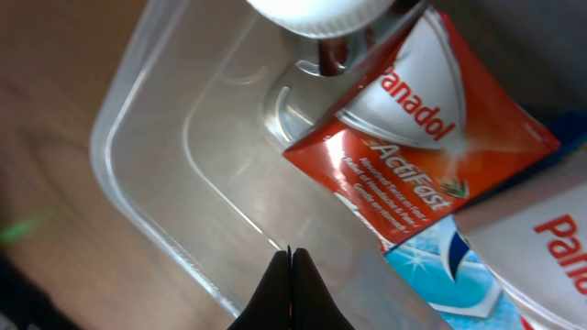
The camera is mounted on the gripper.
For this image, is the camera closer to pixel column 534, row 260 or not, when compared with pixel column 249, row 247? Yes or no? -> yes
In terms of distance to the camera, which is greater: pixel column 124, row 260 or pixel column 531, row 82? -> pixel column 124, row 260
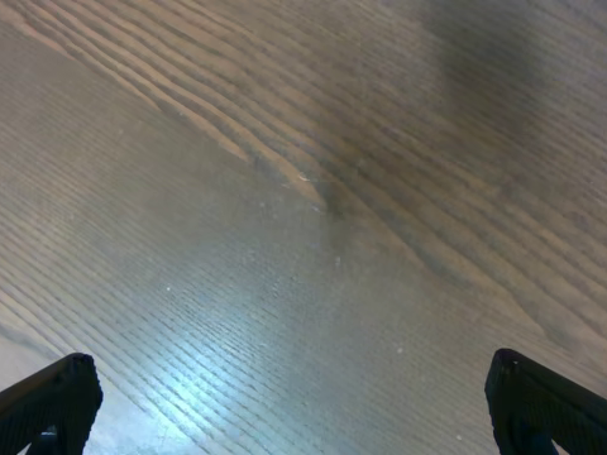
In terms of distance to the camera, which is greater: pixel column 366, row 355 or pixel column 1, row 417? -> pixel column 366, row 355
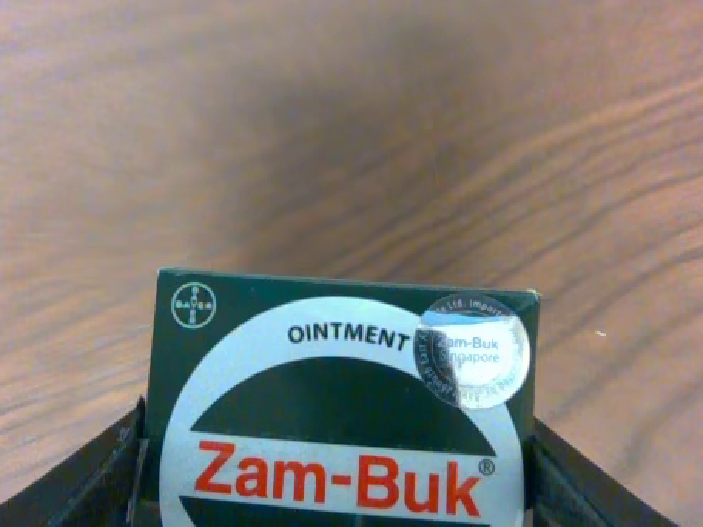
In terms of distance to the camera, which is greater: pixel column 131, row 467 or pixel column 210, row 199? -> pixel column 210, row 199
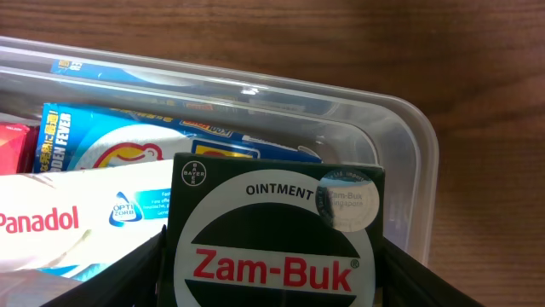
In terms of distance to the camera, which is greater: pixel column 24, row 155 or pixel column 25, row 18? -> pixel column 25, row 18
